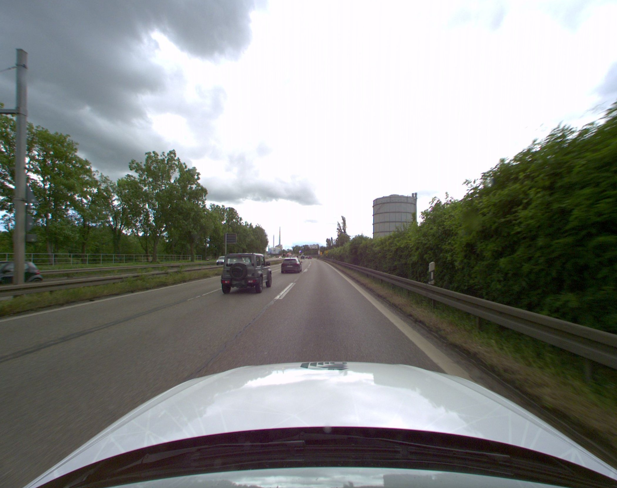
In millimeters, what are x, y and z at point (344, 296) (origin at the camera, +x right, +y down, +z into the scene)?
(1388, 1951, 10539)

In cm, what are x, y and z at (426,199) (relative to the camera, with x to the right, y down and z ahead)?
(335, -124, 793)

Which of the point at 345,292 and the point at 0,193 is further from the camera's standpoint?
the point at 0,193

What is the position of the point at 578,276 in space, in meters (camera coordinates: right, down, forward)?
(3.33, 0.40, 3.35)

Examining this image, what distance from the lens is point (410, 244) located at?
907cm

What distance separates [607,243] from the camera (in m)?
3.00

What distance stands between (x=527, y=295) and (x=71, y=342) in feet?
26.1

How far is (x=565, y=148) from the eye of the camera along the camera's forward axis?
373 cm

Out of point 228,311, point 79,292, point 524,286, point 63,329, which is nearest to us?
point 524,286

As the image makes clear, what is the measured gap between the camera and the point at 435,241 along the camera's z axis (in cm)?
754

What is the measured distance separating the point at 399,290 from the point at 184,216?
36900mm

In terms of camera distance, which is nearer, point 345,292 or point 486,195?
point 486,195

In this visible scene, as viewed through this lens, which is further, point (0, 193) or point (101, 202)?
point (101, 202)

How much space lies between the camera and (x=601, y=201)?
2809 mm

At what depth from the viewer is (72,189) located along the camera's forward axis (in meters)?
31.6

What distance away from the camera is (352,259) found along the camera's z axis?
2748 centimetres

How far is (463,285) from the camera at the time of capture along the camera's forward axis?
6587 mm

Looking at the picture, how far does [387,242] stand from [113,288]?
1227cm

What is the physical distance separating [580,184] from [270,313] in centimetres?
661

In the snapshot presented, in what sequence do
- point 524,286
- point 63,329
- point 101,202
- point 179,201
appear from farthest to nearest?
point 101,202 → point 179,201 → point 63,329 → point 524,286

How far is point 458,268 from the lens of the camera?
704 cm

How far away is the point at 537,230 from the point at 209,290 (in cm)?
1275

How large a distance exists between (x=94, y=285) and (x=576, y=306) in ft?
49.8
